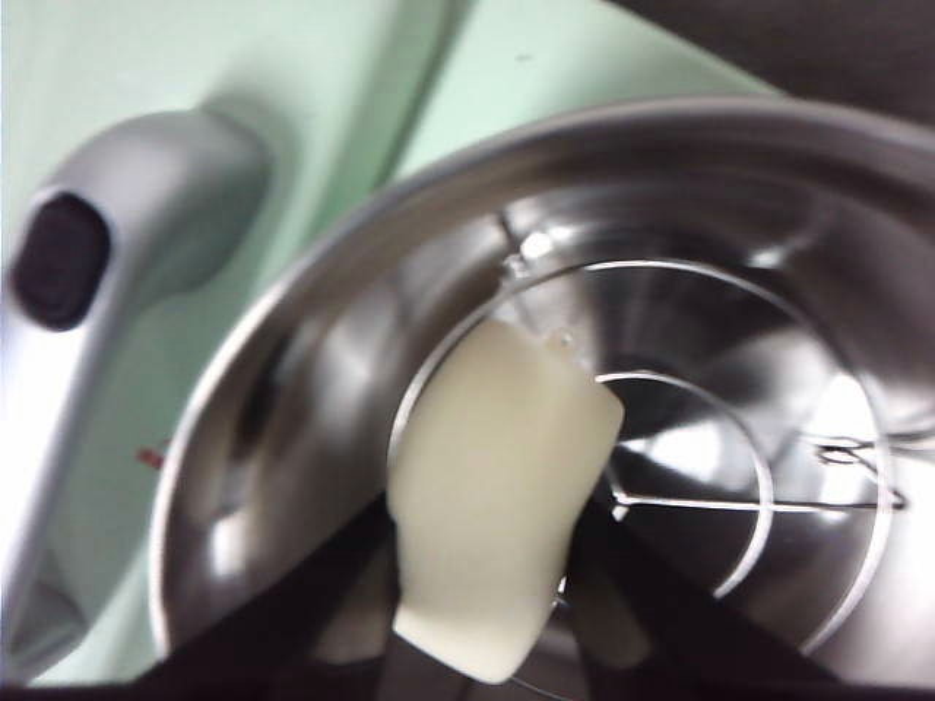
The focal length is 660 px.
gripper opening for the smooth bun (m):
0.030
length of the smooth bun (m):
0.053
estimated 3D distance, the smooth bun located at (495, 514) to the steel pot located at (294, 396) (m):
0.048
